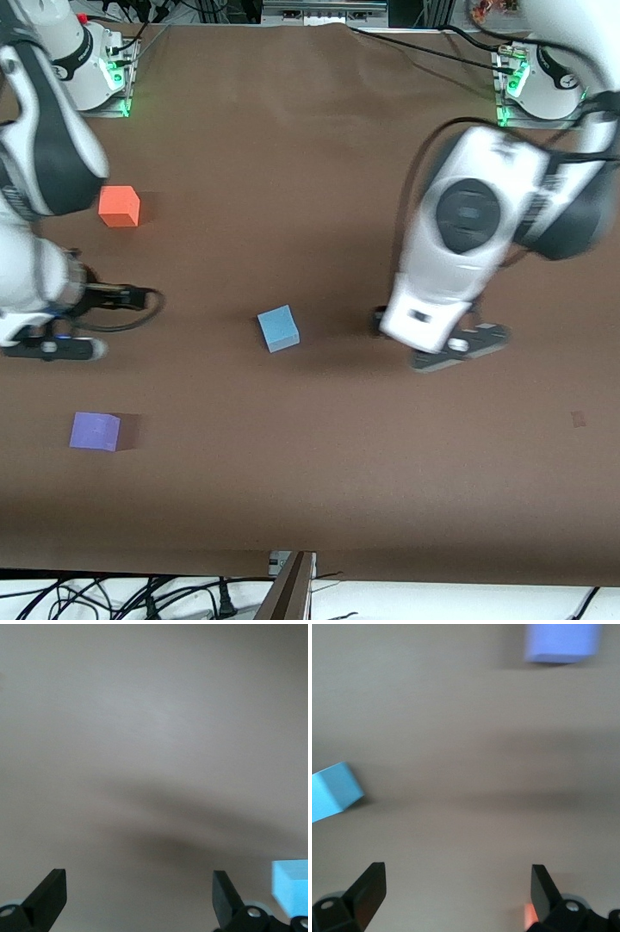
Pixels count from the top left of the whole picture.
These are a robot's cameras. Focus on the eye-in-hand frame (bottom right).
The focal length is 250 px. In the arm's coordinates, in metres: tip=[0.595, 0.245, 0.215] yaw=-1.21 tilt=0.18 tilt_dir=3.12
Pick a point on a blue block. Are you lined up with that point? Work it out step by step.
Blue block: pixel (321, 792)
Going straight down, the gripper lands at: (478, 778)
Error right in the image ≈ -0.205 m
Error up in the image ≈ -0.003 m
Image right, in the arm's axes = (cos(yaw), sin(yaw)) = (cos(-1.21), sin(-1.21)) = (0.353, -0.936)
Image up, in the arm's axes = (-sin(yaw), cos(yaw)) = (0.936, 0.353)
Move = error right × image right + error up × image up = -0.205 × (0.353, -0.936) + (-0.003) × (0.936, 0.353) = (-0.075, 0.191) m
Target = tip + move = (0.595, 0.245) + (-0.075, 0.191) = (0.520, 0.436) m
Length of the move = √((-0.075)² + 0.191²) = 0.205 m
Lined up (within 0.02 m)? 0.205 ≥ 0.02, so no
